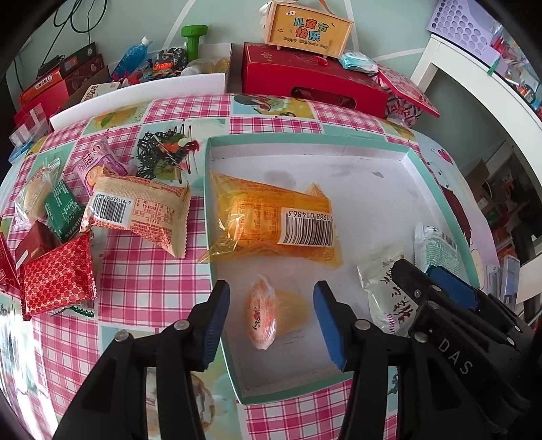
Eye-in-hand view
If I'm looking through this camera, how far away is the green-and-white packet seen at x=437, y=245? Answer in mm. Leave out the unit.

168

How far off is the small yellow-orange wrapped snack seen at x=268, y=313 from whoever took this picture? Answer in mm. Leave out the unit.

117

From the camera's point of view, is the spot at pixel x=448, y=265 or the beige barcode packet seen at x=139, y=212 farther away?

spot at pixel x=448, y=265

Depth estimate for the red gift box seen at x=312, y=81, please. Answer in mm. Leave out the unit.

332

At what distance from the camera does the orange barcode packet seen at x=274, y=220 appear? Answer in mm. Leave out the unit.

127

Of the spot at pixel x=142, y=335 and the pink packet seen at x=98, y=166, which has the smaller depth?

spot at pixel x=142, y=335

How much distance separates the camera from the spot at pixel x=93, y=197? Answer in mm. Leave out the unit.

121

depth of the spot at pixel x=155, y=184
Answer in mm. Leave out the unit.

147

